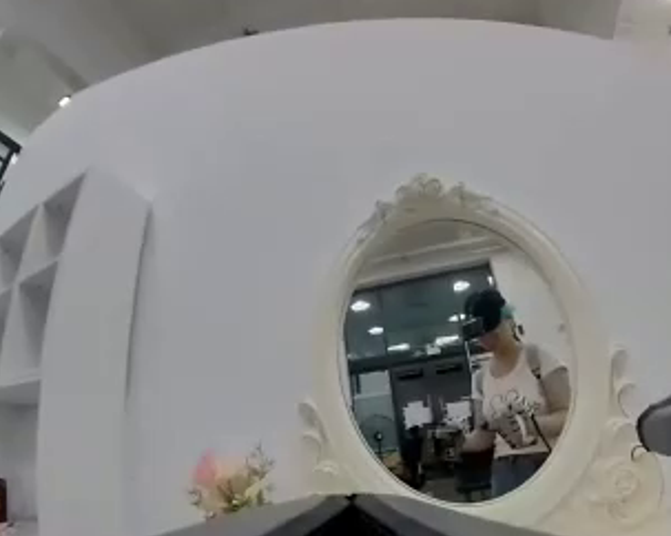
What's the distance from my viewpoint to pixel column 180, row 165?
45.8 inches
What's the distance from my viewpoint to pixel column 118, row 364?
31.2 inches
How far back from the lens is pixel column 603, row 249?
23.5 inches
Which is at less depth: pixel column 641, row 448 or pixel column 182, row 426?
pixel column 641, row 448
From the camera, how far is pixel column 226, row 131?
45.8 inches
